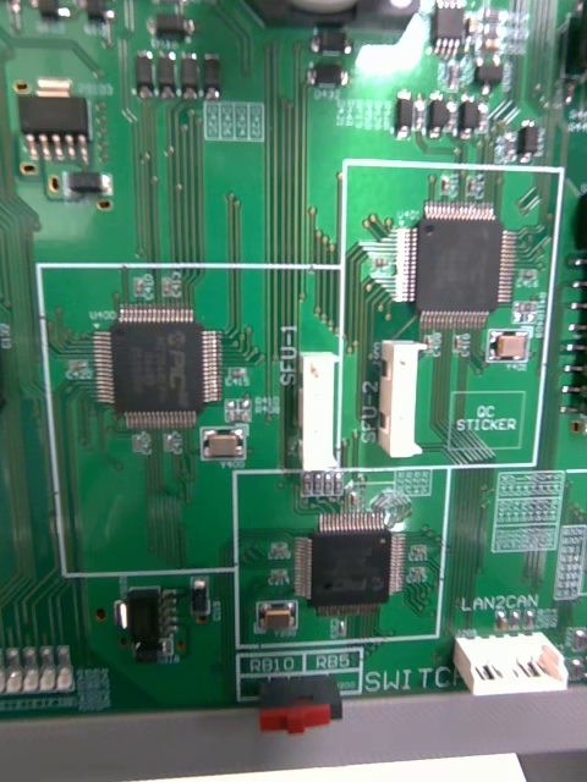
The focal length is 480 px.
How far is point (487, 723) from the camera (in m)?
0.066
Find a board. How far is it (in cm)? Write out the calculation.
Location: (168, 484)
Opposite edges: (293, 10), (293, 682)
Size in the image = 682 - 10 = 672 px
Real size ~ 7.8 cm
Distance = focal length * real size / size in the image = 480 * 7.8 / 672 = 5.6 cm
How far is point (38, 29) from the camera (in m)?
0.048
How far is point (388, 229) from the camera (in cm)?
5.4
